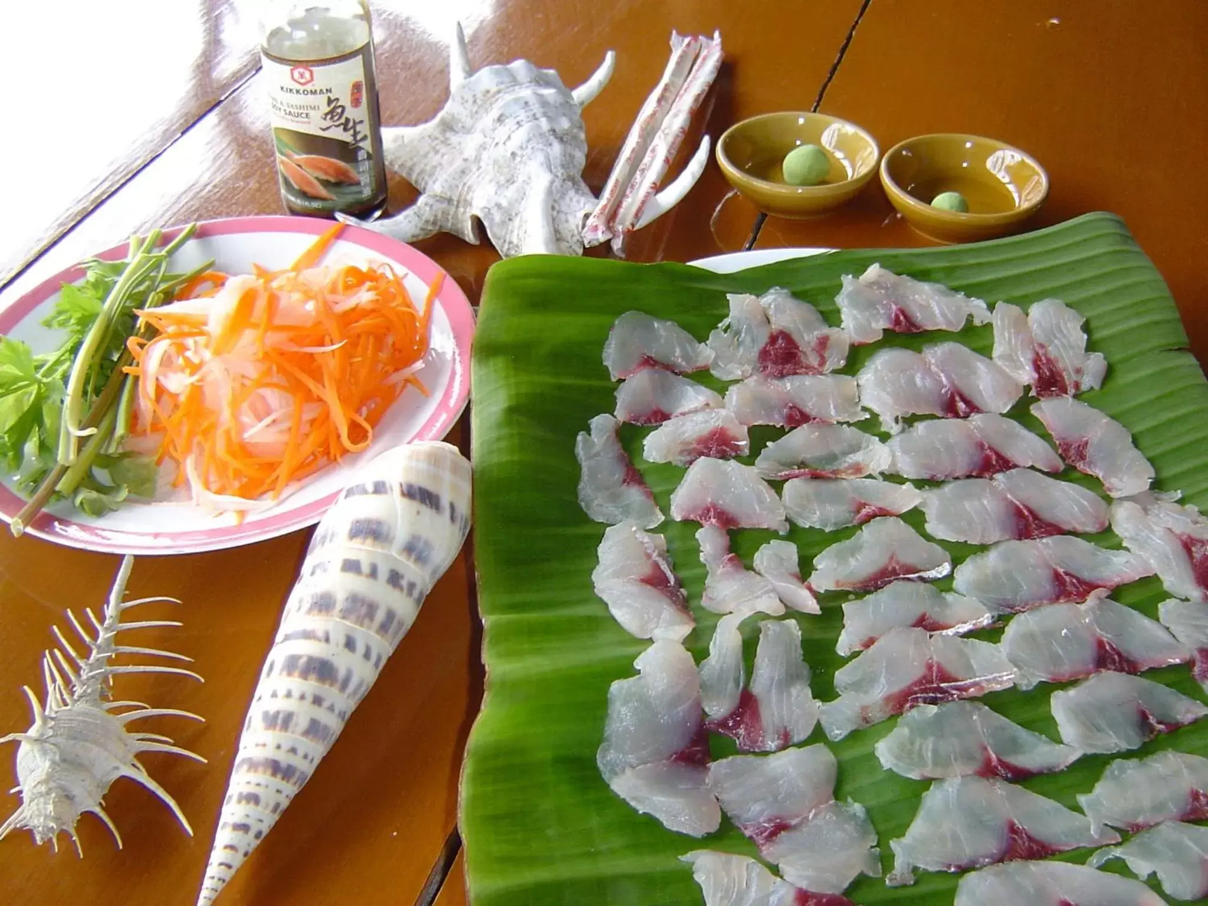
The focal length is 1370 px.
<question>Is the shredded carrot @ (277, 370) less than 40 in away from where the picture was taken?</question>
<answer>yes</answer>
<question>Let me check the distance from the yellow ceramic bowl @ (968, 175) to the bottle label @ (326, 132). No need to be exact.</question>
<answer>14 in</answer>
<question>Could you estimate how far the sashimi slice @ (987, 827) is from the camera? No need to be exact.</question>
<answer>19 in</answer>
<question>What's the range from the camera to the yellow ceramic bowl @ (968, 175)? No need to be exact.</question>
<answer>30 in</answer>
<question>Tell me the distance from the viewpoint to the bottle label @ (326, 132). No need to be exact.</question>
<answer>26 in</answer>
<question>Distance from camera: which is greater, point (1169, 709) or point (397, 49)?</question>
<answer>point (397, 49)</answer>
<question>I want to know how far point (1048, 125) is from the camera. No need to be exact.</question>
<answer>32 in</answer>
